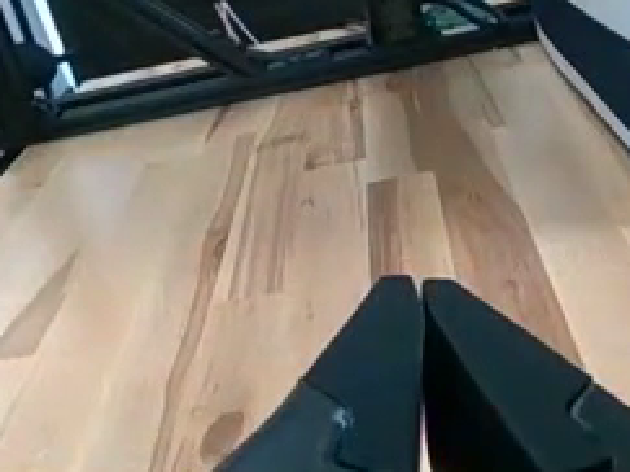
In this image, the depth of the spot at (330, 86) is roughly 74.2 centimetres.
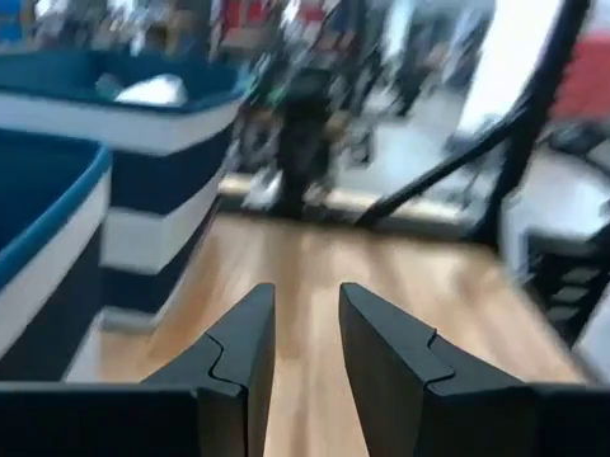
In this image, the depth of the spot at (414, 429) is roughly 6.4 centimetres.
